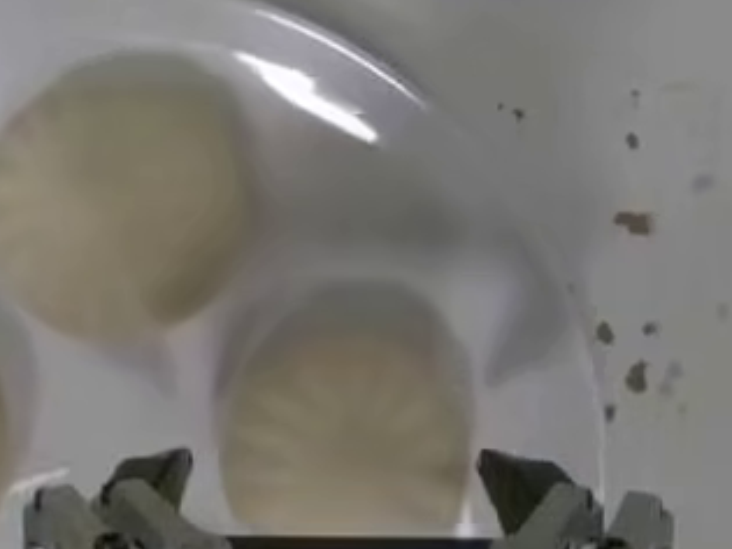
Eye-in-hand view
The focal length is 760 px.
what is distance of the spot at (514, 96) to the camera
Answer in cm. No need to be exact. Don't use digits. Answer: Twenty-six centimetres
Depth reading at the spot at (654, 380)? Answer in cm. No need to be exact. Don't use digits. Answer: Twenty-seven centimetres
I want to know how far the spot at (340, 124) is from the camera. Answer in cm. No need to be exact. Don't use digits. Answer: Twenty-four centimetres
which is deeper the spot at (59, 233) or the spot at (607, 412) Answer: The spot at (607, 412)
